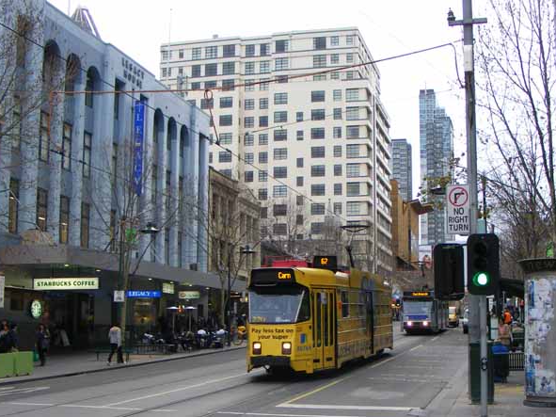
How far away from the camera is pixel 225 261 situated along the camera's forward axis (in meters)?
54.9

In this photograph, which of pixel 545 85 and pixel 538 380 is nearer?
pixel 538 380

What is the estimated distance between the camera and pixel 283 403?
1682 centimetres

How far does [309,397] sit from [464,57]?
27.7ft

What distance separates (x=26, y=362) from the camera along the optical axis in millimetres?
25351

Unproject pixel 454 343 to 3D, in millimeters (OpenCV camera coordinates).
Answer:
(10153, 7725, 43712)

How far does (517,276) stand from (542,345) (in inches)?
1636

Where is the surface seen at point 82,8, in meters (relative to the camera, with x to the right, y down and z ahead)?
(-11.75, -11.98, 45.40)

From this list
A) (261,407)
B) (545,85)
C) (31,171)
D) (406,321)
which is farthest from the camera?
(406,321)

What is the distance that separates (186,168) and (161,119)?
512cm

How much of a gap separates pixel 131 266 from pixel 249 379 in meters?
18.4

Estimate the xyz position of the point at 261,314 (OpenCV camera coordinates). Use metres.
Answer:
(-0.49, 3.04, 21.71)

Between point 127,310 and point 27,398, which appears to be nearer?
point 27,398

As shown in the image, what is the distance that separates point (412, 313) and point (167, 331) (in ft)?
61.7

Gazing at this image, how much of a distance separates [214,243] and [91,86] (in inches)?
510

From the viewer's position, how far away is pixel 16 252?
33.0m

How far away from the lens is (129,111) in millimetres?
45097

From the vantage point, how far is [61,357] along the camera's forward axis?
113ft

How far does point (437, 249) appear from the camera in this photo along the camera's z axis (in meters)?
13.6

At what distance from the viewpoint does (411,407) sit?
16.4 meters

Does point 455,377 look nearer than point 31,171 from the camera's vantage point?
Yes

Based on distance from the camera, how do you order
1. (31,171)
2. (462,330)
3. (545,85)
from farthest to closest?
(462,330) > (31,171) > (545,85)

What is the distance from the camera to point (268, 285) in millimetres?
21764
